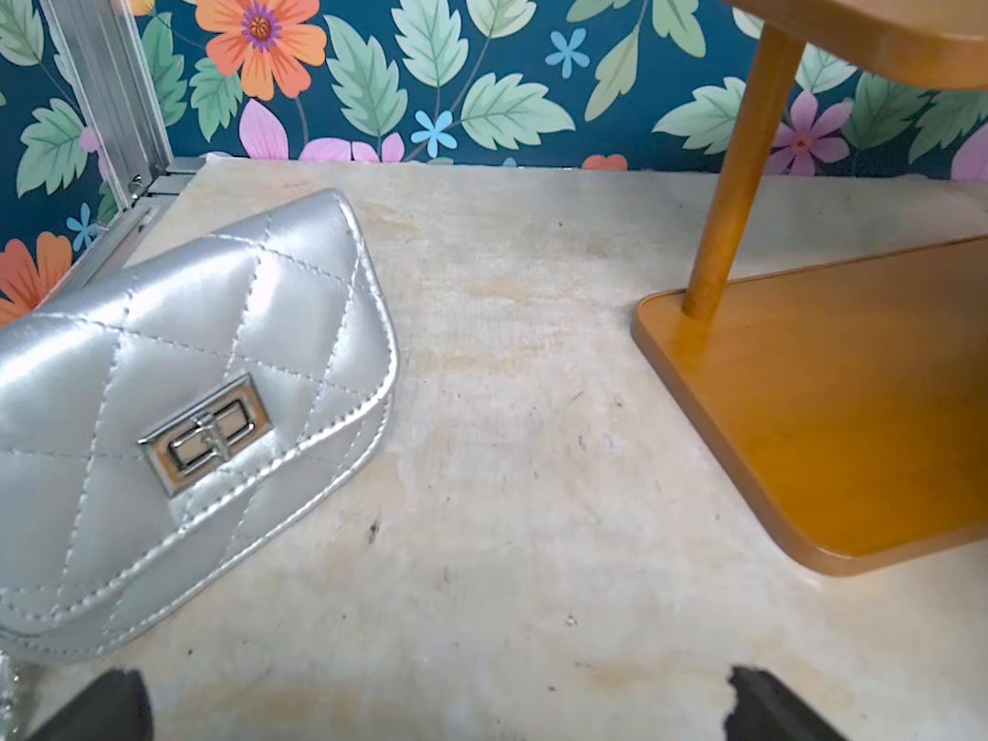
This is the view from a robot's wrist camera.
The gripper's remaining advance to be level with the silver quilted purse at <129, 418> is 8 cm.
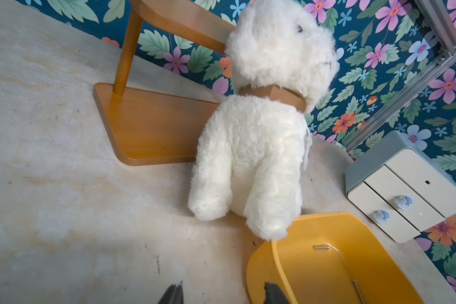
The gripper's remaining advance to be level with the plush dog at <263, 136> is 14 cm.
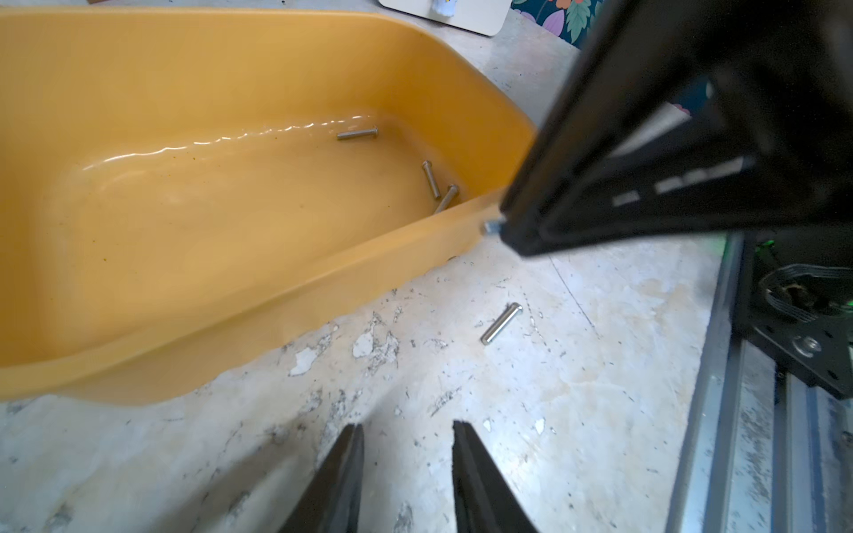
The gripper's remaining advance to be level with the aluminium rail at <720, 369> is 8 cm.
